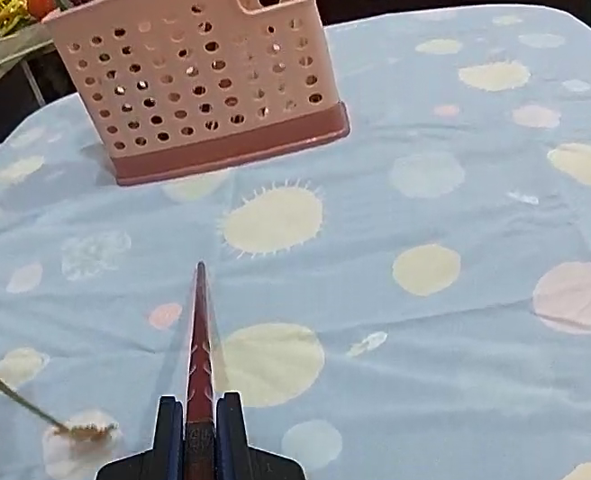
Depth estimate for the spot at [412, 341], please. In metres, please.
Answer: 0.244
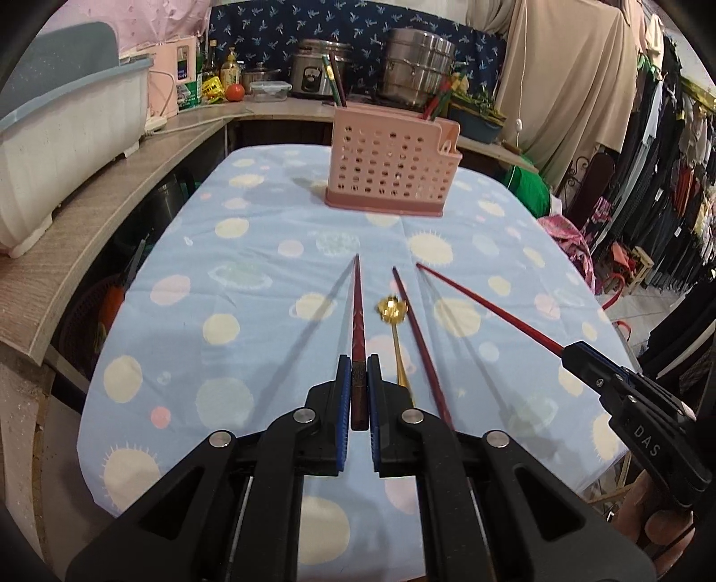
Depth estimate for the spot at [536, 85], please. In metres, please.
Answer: 0.861
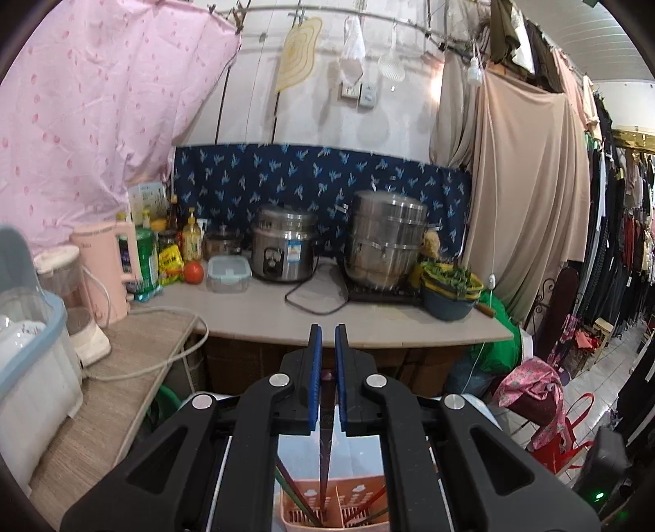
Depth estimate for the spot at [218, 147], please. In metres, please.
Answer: 0.960
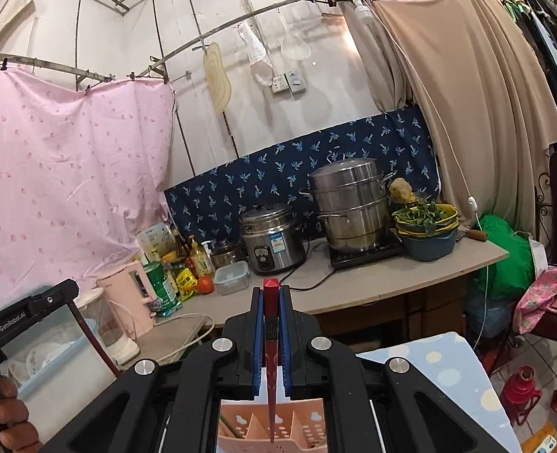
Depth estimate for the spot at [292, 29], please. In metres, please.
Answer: 1.106
